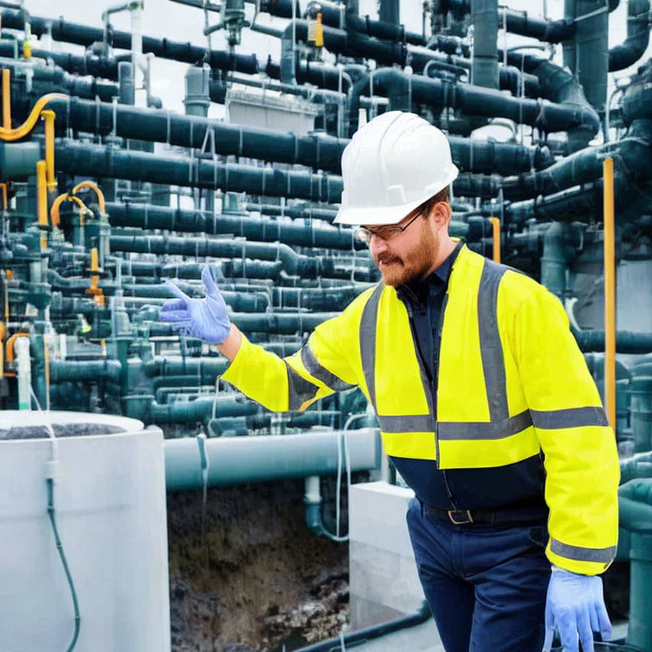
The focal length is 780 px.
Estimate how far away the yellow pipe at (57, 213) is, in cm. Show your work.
Edge pixels: (64, 193), (52, 226)
Physical size ≈ 25.8 cm
Size in the image = √((64 - 52)² + (226 - 193)²) = 35 px
Distance = focal length · physical size / size in the image = 780 · 25.8 / 35 = 575.0 cm
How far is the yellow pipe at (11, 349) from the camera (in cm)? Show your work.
Edge pixels: (24, 332), (5, 360)
Physical size ≈ 24.4 cm
Size in the image = √((24 - 5)² + (360 - 332)²) = 34 px
Distance = focal length · physical size / size in the image = 780 · 24.4 / 34 = 559.8 cm
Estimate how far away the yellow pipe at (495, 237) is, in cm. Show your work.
Edge pixels: (494, 216), (498, 262)
Physical size ≈ 40.2 cm
Size in the image = √((498 - 494)² + (262 - 216)²) = 46 px
Distance = focal length · physical size / size in the image = 780 · 40.2 / 46 = 681.7 cm
